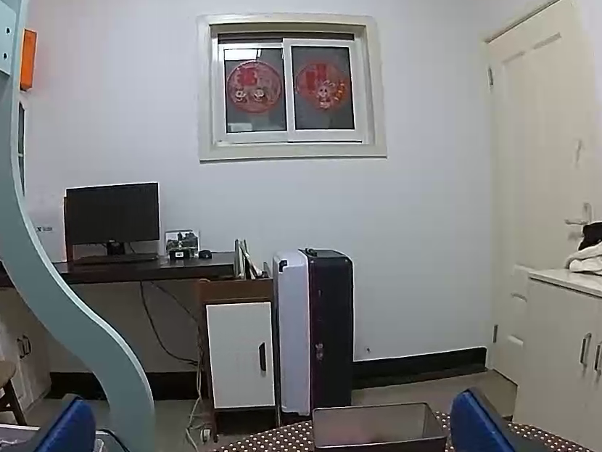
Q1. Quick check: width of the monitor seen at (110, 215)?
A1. Something like 31.0cm.

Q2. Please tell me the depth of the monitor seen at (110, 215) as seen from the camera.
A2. The depth is 219.0cm.

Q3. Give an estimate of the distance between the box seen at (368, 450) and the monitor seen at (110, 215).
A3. I get 205.1cm.

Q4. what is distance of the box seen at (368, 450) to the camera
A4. That's 42.0cm.

